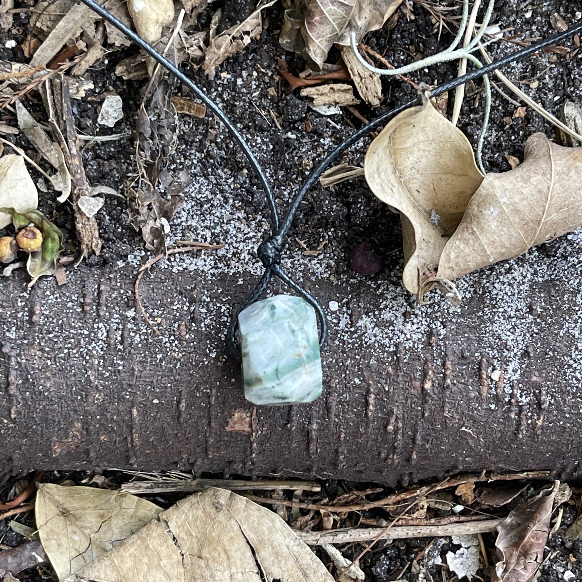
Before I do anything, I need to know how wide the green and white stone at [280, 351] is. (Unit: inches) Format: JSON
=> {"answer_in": 0.6}
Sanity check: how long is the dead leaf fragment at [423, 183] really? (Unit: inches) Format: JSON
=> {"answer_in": 1.6}
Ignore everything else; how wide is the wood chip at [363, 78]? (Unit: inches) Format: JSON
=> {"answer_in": 0.2}
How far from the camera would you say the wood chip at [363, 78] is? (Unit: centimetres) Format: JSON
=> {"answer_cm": 20.6}
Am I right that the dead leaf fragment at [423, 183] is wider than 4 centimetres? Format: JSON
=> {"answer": false}
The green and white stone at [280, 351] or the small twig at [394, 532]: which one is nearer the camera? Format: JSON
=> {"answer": "green and white stone"}
